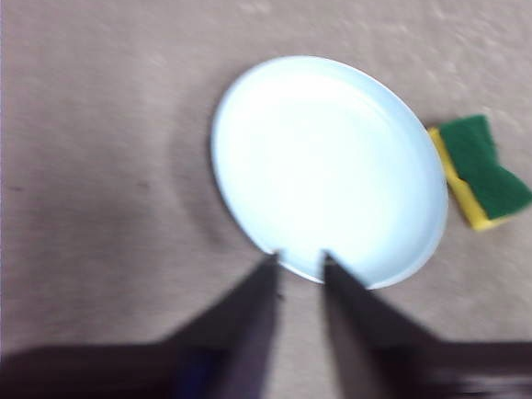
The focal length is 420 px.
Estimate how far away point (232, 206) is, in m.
0.294
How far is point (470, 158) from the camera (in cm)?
39.0
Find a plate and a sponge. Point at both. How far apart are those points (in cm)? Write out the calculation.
Plate: at (326, 164), depth ~ 35.0 cm
Sponge: at (485, 171), depth ~ 38.1 cm
Difference across the image ~ 14.7 cm
Depth difference = 38.1 - 35.0 = 3.1 cm
Straight-line distance = sqrt(difference across the image**2 + depth difference**2) = sqrt(14.7**2 + 3.1**2) = 15.0 cm
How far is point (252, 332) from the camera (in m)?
0.086
